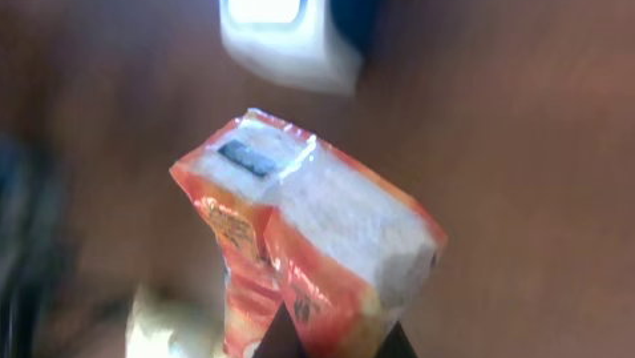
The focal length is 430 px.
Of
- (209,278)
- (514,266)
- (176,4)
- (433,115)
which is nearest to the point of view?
(514,266)

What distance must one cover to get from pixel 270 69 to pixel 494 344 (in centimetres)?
24.3

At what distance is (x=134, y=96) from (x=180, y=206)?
139 millimetres

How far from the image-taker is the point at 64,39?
1.766 ft

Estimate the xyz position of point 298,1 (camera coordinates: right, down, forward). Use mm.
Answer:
(-11, -99, 237)

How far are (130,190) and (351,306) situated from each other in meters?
0.405

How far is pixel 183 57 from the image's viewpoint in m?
0.403

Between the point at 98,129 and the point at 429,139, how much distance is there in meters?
0.372

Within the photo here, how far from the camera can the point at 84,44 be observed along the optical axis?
0.510m

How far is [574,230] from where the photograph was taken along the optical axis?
0.706 feet

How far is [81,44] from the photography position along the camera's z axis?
0.514 m

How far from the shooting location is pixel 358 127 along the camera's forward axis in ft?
0.957

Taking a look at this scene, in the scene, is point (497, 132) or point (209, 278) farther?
point (209, 278)

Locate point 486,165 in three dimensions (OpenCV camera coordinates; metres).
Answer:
(0.097, -0.008, 0.242)

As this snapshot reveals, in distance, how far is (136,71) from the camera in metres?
0.444

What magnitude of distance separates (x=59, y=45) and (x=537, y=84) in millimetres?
561

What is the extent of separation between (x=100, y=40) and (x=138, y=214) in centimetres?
22.0

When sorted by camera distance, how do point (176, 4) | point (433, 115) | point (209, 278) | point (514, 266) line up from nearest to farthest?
point (514, 266)
point (433, 115)
point (209, 278)
point (176, 4)

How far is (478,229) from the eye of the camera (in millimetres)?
242

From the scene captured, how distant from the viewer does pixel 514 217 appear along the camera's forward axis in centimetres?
23.2

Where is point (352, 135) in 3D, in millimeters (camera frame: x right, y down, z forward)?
(24, -30, 293)

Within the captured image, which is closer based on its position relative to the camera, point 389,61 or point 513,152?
point 513,152

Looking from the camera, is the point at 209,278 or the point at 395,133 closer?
the point at 395,133
